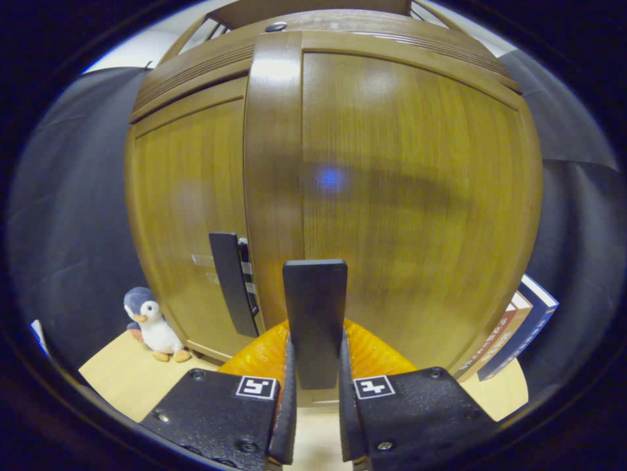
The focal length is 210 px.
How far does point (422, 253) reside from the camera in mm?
168

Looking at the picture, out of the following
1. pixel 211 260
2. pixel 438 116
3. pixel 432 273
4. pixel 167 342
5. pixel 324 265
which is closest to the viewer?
pixel 324 265

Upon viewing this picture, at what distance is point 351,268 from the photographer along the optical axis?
18.7cm

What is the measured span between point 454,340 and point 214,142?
15.19 inches

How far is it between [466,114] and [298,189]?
17.9 centimetres

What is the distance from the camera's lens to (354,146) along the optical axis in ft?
0.505

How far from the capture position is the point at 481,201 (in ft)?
0.469

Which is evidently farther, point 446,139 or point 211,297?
point 211,297

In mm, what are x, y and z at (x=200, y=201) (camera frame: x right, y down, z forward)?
(-121, -42, 198)

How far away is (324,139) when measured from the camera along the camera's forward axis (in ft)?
0.506

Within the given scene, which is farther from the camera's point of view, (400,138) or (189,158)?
(189,158)

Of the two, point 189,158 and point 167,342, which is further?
point 167,342

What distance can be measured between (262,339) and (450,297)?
0.189 meters

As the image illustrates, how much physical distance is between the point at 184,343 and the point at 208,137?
0.448m

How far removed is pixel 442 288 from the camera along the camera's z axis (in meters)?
0.175

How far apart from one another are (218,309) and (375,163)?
0.900 feet

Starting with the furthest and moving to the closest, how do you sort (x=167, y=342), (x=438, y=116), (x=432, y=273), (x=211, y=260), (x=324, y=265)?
(x=167, y=342), (x=211, y=260), (x=432, y=273), (x=438, y=116), (x=324, y=265)

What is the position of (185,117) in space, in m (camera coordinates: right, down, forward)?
(-0.149, -0.156, 0.170)

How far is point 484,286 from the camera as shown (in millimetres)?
164

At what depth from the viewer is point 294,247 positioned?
18.1 centimetres

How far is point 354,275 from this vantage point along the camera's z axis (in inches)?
7.46

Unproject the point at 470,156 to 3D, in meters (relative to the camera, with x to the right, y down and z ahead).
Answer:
(0.138, -0.081, 0.132)

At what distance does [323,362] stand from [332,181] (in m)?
0.153
